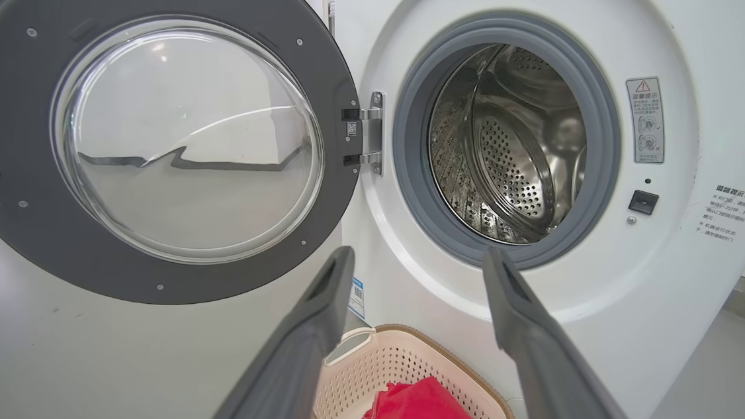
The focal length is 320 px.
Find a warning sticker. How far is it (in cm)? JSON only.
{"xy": [642, 87], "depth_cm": 29.3}
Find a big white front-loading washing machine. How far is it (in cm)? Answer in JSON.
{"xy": [597, 96], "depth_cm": 31.9}
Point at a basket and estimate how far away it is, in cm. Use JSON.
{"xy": [397, 357], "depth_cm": 58.2}
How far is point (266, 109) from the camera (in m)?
0.41
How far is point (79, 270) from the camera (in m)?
0.37
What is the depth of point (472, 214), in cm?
73.7
